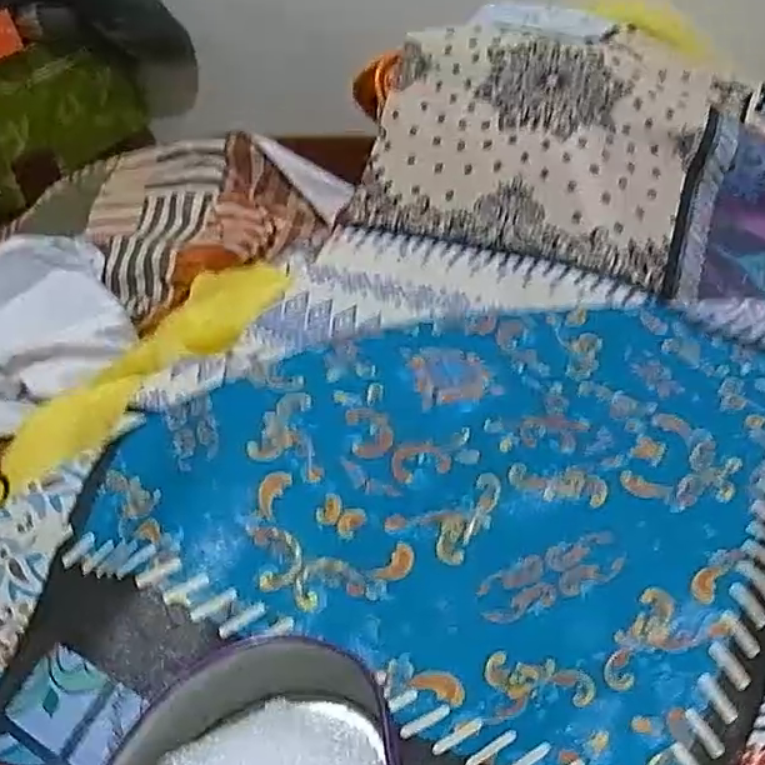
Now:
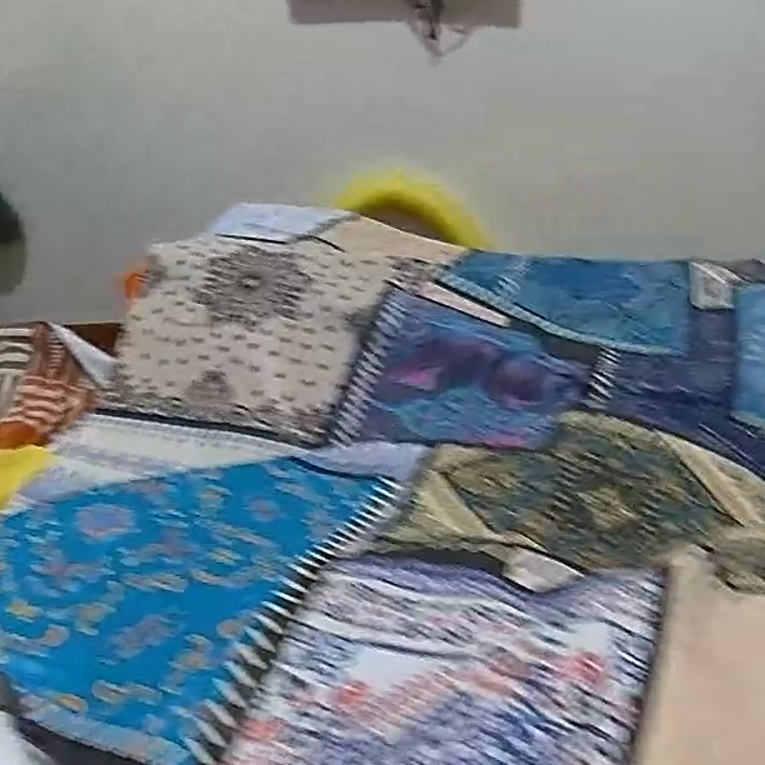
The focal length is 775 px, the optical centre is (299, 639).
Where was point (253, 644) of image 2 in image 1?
[740, 613]
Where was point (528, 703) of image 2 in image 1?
out of view
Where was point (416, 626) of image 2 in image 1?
out of view
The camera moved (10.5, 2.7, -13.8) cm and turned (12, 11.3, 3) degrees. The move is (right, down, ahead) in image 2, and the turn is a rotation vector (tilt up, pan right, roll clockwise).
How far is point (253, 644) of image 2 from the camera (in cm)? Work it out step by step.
Match in image 1: (740, 613)
Lens distortion: too large to triangulate
Depth ≈ 35.0 cm
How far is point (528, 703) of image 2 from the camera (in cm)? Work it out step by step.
Match in image 1: out of view, so can't triangulate
Depth ≈ 26.5 cm
